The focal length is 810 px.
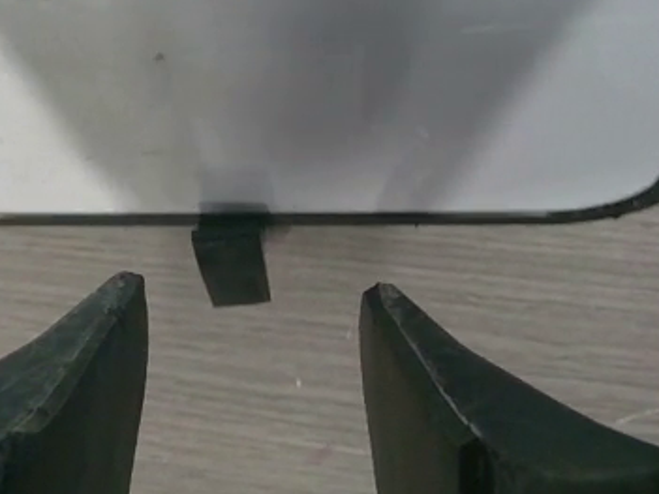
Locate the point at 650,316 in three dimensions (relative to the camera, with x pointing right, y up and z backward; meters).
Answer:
(0.074, -0.016, -0.195)

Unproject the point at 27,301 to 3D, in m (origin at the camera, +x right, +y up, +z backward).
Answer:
(-0.078, -0.014, -0.204)

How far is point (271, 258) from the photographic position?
0.638ft

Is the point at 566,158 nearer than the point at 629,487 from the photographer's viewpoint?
No

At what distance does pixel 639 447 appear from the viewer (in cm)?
8.2

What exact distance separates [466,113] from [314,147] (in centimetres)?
2.4

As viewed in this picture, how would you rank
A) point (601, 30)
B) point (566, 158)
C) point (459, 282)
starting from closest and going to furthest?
point (601, 30) < point (566, 158) < point (459, 282)

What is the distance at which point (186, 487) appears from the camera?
0.740 feet

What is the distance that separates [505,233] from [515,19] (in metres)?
0.10

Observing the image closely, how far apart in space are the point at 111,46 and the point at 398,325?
5.7 cm

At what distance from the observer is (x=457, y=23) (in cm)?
9.4

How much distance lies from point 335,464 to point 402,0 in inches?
6.06

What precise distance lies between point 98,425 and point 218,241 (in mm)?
52

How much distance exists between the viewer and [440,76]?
4.13 inches

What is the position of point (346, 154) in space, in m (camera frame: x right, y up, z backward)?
(0.002, 0.014, -0.127)

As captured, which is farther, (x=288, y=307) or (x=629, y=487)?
(x=288, y=307)

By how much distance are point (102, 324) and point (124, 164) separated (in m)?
0.03

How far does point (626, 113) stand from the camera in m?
0.11

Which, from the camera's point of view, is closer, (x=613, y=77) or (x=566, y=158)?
(x=613, y=77)

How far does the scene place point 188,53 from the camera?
0.329ft

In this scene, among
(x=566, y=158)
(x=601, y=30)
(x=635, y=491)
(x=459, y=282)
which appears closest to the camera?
(x=635, y=491)

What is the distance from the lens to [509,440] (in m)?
0.08

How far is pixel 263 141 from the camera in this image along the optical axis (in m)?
0.12
